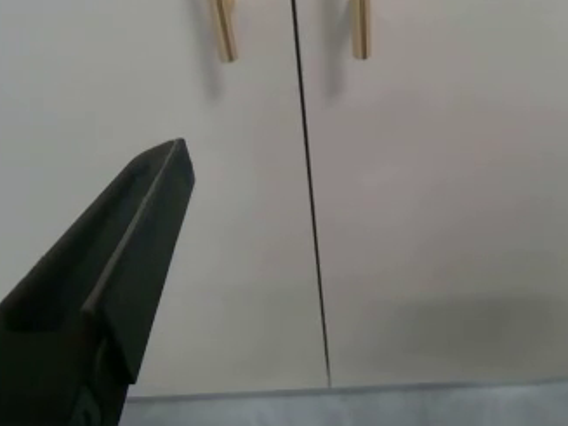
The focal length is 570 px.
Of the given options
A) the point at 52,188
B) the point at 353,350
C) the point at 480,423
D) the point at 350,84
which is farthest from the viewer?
the point at 480,423

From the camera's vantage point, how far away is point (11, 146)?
1.349ft

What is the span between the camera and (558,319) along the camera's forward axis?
0.570m

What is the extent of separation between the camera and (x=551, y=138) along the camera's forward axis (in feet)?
1.266

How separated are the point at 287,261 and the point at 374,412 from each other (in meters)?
0.396

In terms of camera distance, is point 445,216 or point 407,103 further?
point 445,216

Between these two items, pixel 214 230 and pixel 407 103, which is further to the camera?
pixel 214 230

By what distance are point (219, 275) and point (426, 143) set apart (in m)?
0.227

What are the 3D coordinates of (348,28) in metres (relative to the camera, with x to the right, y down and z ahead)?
(0.039, -0.111, 0.330)

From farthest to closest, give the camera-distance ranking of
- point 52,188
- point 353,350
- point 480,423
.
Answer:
point 480,423 > point 353,350 > point 52,188

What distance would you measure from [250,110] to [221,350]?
0.325 m

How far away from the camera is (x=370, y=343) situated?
2.007 ft

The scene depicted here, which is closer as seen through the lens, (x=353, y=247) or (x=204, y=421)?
(x=353, y=247)

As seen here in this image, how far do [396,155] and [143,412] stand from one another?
61.1cm

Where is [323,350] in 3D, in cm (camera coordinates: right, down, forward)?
(4.6, 14.9, 62.4)

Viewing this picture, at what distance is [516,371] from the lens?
0.660 metres

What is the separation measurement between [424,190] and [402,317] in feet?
0.616

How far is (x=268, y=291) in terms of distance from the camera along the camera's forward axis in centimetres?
53.9

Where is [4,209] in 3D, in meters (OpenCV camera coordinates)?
(-0.210, -0.004, 0.459)

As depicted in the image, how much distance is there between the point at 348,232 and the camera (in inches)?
18.55

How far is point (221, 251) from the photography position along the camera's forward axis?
19.46 inches

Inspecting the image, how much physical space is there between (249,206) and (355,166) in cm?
9.2

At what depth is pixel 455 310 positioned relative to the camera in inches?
22.10
